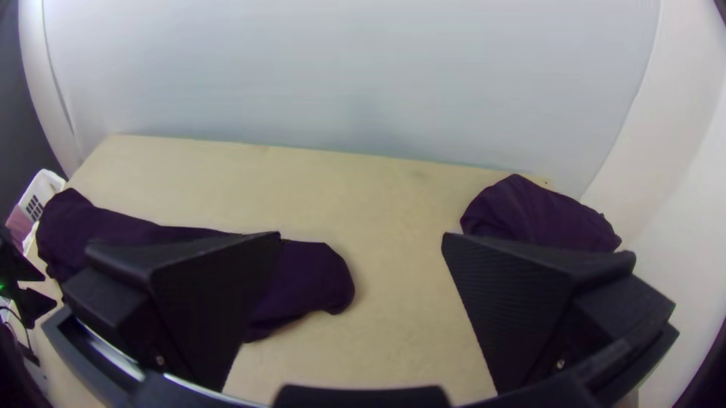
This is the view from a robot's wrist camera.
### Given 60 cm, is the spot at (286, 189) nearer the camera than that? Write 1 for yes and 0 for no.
1

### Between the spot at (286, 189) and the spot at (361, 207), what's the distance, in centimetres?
12.4 cm

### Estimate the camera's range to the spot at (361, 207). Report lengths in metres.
0.388 m

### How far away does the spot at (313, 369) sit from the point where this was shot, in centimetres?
21.3 cm

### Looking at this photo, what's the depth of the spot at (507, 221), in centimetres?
33.0 cm

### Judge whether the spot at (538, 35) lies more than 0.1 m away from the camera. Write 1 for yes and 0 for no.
1

